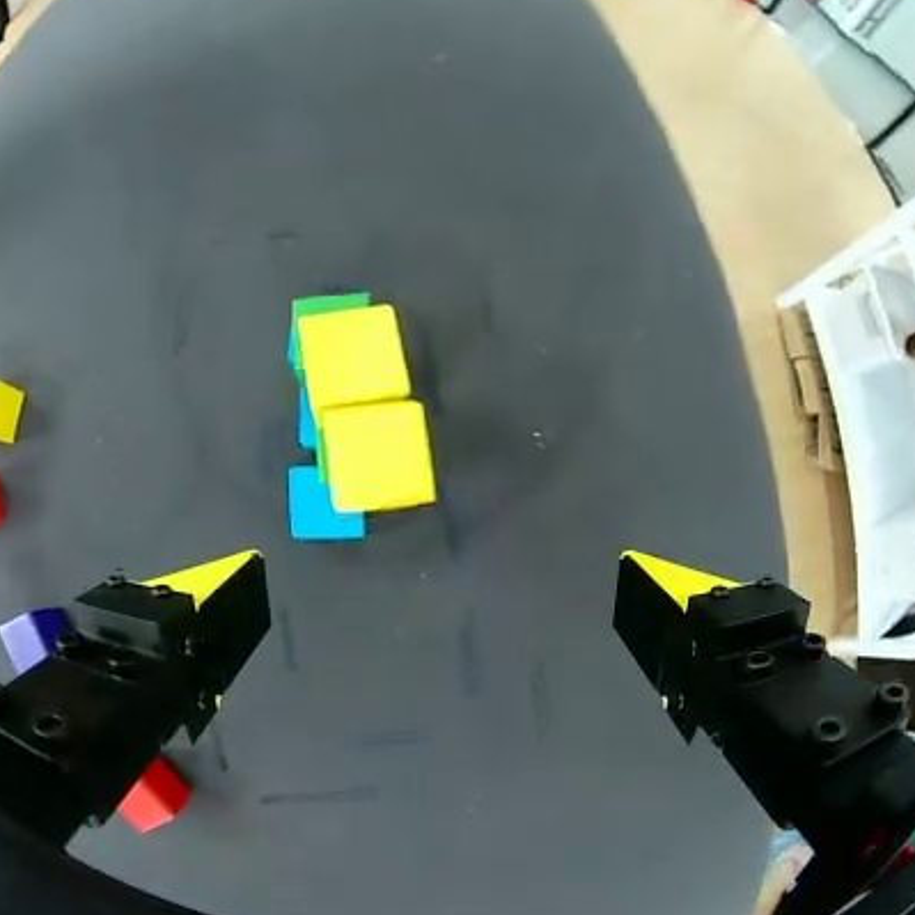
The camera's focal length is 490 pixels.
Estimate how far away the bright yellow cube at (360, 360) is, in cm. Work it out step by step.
Actual size ≈ 3.2 cm
Edge pixels: (303, 373), (401, 351)
Size in the image = sqrt((401 - 303)^2 + (373 - 351)^2) = 100 px
Depth = focal length * actual size / size in the image = 490 * 3.2 / 100 = 15.7 cm
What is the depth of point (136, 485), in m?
0.198
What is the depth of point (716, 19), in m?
1.914
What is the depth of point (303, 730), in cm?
17.9
